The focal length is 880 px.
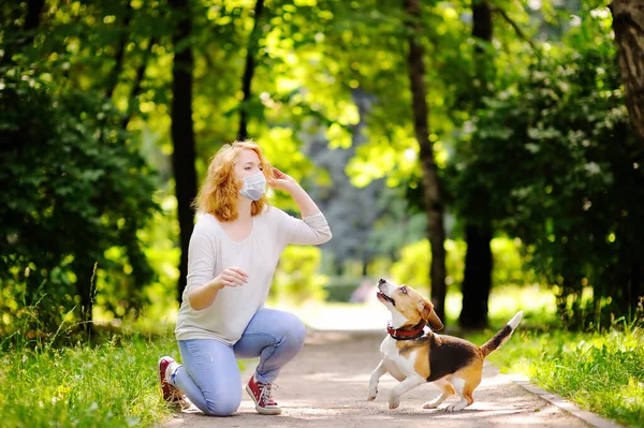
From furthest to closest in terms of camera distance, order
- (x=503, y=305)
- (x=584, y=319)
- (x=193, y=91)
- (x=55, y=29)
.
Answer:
(x=503, y=305) → (x=193, y=91) → (x=55, y=29) → (x=584, y=319)

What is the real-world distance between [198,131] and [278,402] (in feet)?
39.7

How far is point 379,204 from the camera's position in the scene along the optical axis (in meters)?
51.3

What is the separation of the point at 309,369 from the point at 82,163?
4062 millimetres

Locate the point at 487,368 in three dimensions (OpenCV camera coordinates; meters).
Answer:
(1.70, 1.59, 9.02)

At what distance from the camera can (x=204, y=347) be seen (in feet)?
19.4

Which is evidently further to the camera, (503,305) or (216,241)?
(503,305)

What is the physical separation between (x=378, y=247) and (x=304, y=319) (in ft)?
102

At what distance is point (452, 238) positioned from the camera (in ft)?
56.8

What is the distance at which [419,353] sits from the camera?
5.80 metres

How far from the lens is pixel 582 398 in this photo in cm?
575

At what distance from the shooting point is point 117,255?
1477 centimetres

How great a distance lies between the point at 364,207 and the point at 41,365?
1953 inches

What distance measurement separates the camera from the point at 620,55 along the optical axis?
6.75 metres

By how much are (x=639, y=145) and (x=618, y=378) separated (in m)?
6.30

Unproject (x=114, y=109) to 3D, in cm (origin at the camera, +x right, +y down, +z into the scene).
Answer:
(-292, -146, 1235)

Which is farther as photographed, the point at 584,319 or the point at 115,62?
the point at 115,62

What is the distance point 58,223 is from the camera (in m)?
11.5

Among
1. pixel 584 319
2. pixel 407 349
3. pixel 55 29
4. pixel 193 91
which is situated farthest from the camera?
pixel 193 91

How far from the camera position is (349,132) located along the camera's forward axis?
15.5m

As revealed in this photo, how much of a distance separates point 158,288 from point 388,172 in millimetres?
6099

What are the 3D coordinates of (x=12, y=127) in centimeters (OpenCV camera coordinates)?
(-378, -106, 1073)

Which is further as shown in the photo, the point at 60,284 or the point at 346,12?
the point at 346,12
